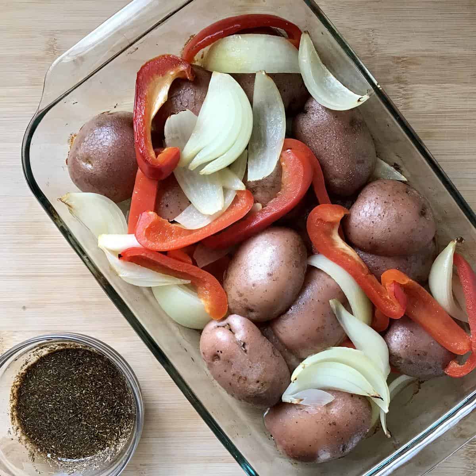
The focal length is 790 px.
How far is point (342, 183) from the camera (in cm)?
53.1
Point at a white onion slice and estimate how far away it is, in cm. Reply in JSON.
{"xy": [265, 128], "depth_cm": 52.9}
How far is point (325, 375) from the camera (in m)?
0.517
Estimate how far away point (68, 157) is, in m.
0.542
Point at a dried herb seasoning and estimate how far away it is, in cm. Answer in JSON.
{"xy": [73, 405], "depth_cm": 61.3}
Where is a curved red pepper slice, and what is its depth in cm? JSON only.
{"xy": [149, 107], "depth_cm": 51.7}
